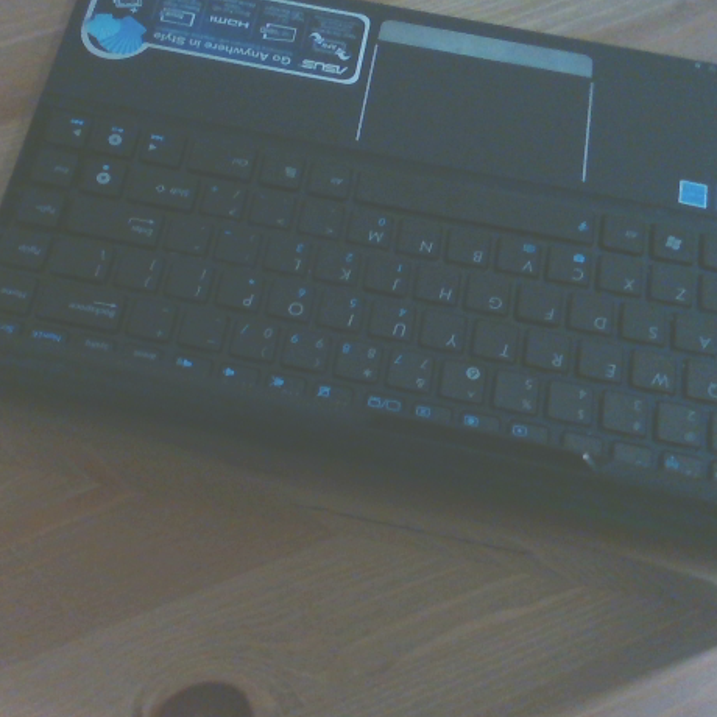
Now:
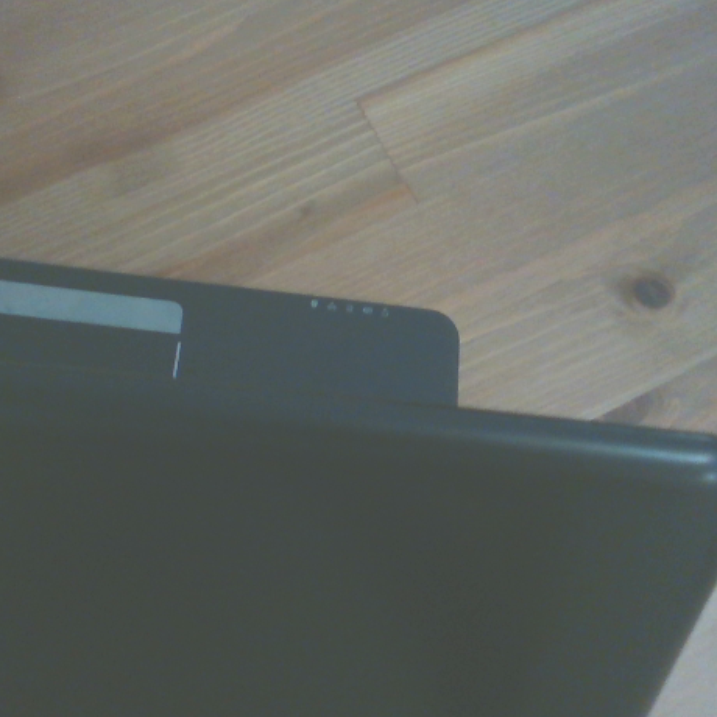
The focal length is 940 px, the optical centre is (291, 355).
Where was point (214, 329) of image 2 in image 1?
[618, 77]
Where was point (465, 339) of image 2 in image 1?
out of view
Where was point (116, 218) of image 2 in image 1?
[526, 1]
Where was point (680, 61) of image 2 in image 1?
out of view
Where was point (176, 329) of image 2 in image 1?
[588, 74]
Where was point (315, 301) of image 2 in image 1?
[698, 64]
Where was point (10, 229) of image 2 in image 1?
[444, 3]
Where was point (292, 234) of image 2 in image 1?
[668, 22]
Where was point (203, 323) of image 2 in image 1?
[609, 72]
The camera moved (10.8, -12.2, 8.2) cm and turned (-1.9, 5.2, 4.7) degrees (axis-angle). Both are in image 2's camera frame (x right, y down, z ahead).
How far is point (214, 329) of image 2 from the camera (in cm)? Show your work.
Match in image 1: (618, 77)
Lens distortion: small
Without the rotation = (618, 77) rotated by (1.9, -5.2, -4.7) degrees = (504, 28)
Parallax in y = 28 - 329 = -301 px
Pixels from centre = 28 - 355 = -327 px
Depth = (focal length · move down - pixels from centre · move ahead) / parallax = (940 · (-12.2) - (-327) · 8.2) / (-301) = (-11468 - (-2681.4)) / (-301) = -8786.6 / (-301) = 29.2 cm
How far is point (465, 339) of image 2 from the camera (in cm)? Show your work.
Match in image 1: out of view, so can't triangulate
Depth ≈ 31.6 cm
